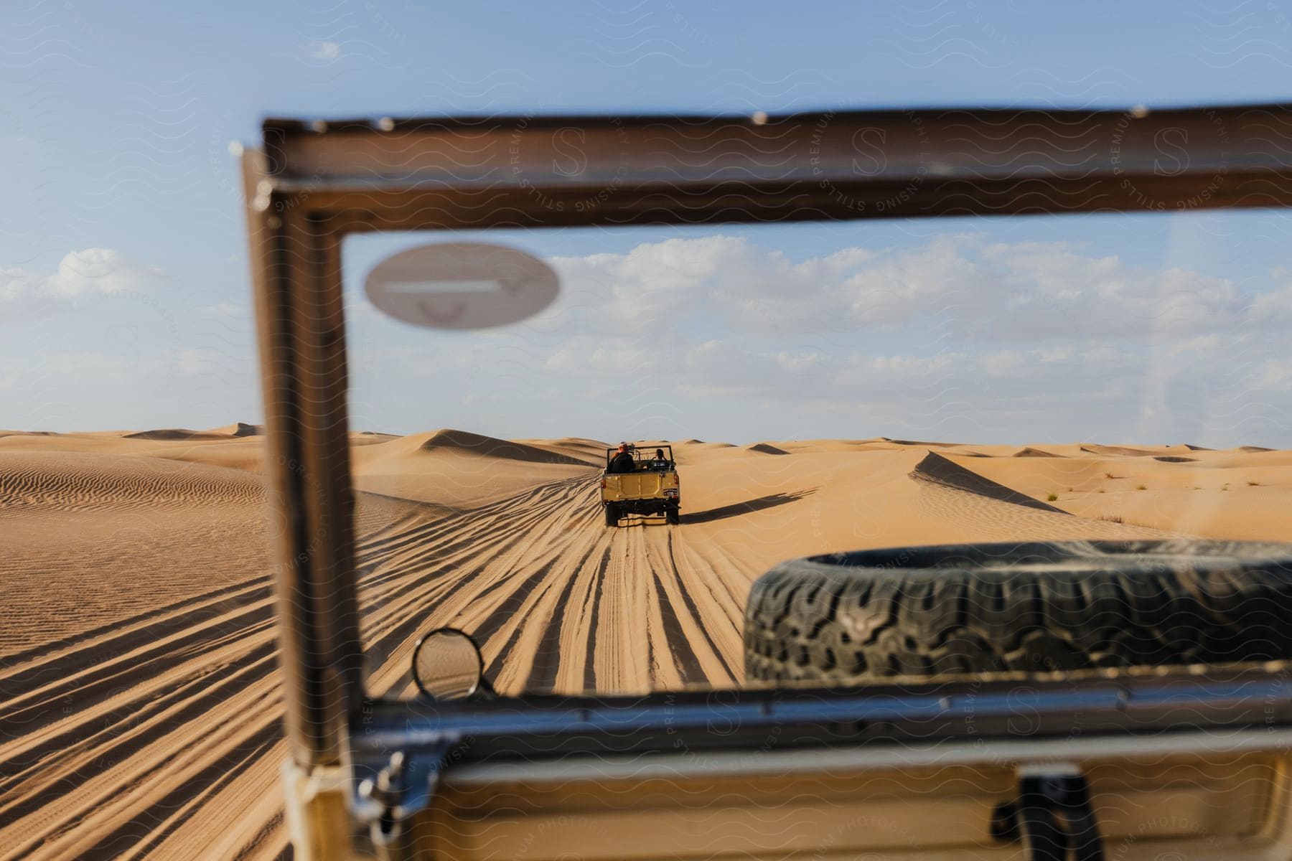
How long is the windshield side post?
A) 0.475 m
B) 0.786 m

A) 0.475 m

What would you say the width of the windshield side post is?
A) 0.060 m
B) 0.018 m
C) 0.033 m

A) 0.060 m

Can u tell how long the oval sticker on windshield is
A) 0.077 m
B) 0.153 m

B) 0.153 m

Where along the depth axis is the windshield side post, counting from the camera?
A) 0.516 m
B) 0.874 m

B) 0.874 m

